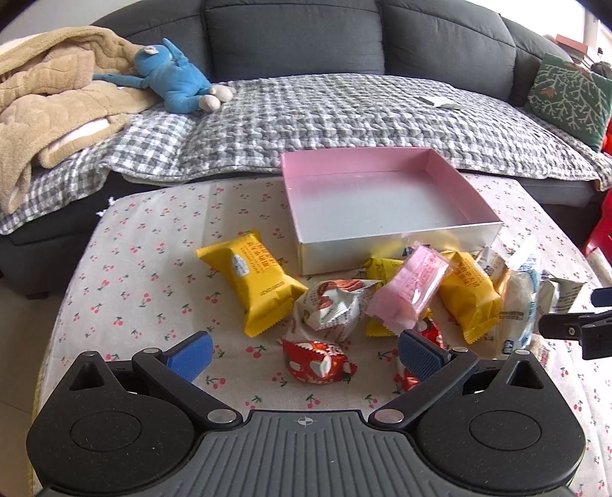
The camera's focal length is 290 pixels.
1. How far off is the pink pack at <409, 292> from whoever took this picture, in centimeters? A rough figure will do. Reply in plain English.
The pink pack at <409, 292> appears at a camera distance of 22 centimeters.
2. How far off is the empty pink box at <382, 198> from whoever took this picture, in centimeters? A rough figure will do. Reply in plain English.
The empty pink box at <382, 198> appears at a camera distance of 39 centimeters.
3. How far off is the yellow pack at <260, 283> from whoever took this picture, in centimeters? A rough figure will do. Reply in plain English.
The yellow pack at <260, 283> appears at a camera distance of 25 centimeters.
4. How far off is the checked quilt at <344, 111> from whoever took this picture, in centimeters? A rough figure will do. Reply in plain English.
The checked quilt at <344, 111> appears at a camera distance of 48 centimeters.
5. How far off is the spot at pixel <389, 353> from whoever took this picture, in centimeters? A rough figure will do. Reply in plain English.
The spot at pixel <389, 353> appears at a camera distance of 24 centimeters.
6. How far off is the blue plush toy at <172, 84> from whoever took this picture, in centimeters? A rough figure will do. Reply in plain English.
The blue plush toy at <172, 84> appears at a camera distance of 55 centimeters.
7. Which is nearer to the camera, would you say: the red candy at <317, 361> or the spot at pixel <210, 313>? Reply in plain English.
In the comparison between the red candy at <317, 361> and the spot at pixel <210, 313>, the closer to the camera is the red candy at <317, 361>.
